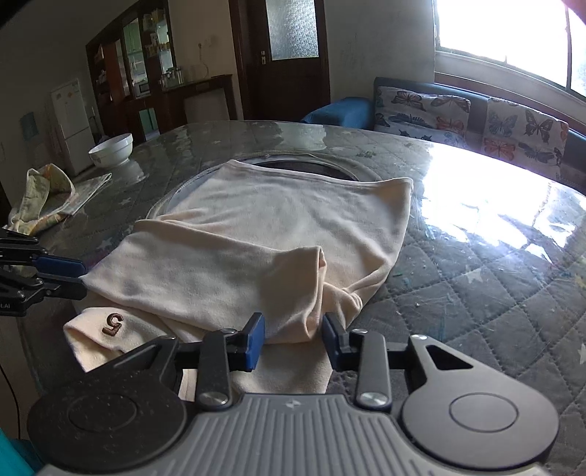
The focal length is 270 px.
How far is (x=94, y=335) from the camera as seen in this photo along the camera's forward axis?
0.16 metres

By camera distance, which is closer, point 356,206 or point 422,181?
point 356,206

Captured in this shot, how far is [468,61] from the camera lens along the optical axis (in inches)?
59.10

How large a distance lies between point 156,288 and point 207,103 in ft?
8.81

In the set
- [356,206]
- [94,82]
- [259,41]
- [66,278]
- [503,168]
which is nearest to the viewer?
[66,278]

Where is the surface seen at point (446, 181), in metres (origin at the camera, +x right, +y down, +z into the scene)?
(0.226, -0.106, 0.345)

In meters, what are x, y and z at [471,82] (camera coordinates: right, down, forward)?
(1.375, -1.320, 1.440)

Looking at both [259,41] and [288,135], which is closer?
[288,135]

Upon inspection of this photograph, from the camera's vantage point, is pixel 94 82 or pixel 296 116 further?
pixel 94 82

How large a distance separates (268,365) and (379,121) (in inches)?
65.18

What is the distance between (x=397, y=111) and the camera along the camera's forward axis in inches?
55.35

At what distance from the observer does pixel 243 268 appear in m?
0.21

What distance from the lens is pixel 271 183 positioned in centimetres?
36.2

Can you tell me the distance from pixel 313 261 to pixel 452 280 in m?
0.12

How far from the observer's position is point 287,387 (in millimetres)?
148

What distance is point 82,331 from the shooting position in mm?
150

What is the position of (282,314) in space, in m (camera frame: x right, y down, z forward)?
(-0.007, 0.040, 0.175)

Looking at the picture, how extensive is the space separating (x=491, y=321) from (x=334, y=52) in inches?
82.11

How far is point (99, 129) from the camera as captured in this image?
3.32 metres

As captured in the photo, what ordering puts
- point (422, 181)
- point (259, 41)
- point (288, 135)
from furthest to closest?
point (259, 41), point (288, 135), point (422, 181)

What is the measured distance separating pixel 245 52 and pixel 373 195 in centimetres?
244.8

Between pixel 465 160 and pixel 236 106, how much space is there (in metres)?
2.37

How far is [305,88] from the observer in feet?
6.63
